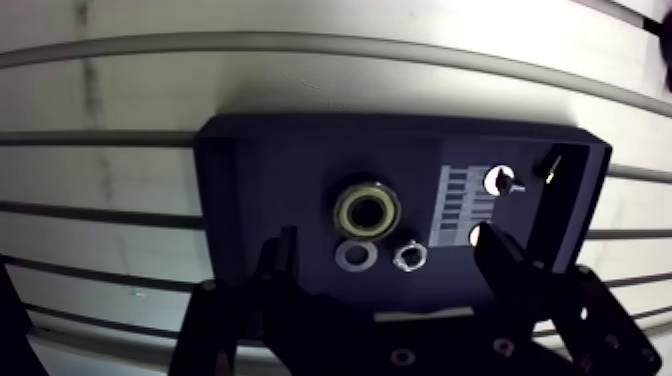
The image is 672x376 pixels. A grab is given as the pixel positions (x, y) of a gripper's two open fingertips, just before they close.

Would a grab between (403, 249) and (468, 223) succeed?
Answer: No

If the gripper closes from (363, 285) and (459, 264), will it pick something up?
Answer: No

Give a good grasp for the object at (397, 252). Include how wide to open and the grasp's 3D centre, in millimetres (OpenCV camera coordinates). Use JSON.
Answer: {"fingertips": [[372, 258], [439, 235]], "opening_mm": 39, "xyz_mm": [47, 30, 208]}

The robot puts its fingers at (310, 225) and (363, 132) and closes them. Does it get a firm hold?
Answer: No

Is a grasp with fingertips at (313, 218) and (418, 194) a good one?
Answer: Yes

